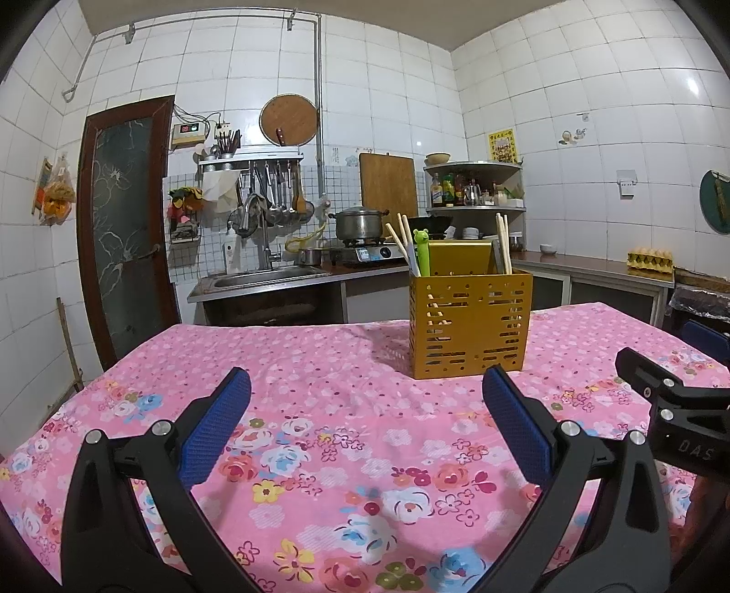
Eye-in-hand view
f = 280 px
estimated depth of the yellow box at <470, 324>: 13 inches
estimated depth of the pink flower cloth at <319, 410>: 11 inches
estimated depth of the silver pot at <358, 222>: 54 inches
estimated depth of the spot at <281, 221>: 58 inches
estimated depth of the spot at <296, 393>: 12 inches
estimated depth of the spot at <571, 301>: 43 inches
